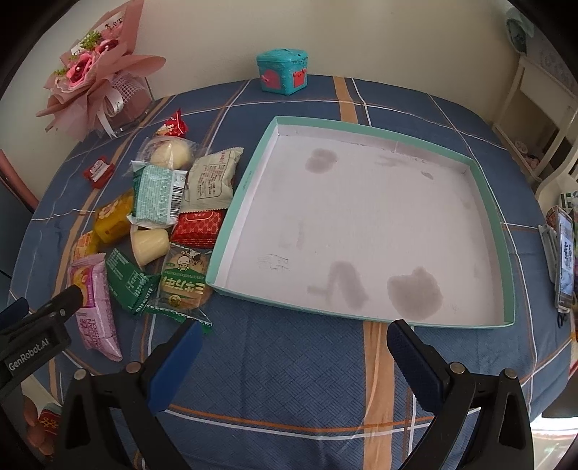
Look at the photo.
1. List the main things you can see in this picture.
Snack packs, a white tray, a bouquet, a teal box, a table, a chair and gripper parts.
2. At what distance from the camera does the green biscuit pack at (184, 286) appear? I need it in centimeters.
17.1 cm
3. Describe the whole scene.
A table with a dark blue striped cover holds a pile of colourful snack packs on the left and an empty white tray with a green rim beside it. A pink wrapped bouquet and a small teal box sit toward the back of the table. Black gripper parts show along the bottom and left edges.
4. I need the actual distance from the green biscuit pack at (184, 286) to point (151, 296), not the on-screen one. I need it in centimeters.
5.3 cm
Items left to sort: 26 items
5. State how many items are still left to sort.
There are 26 items left to sort.
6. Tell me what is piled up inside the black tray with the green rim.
The tray is white, and it's empty.
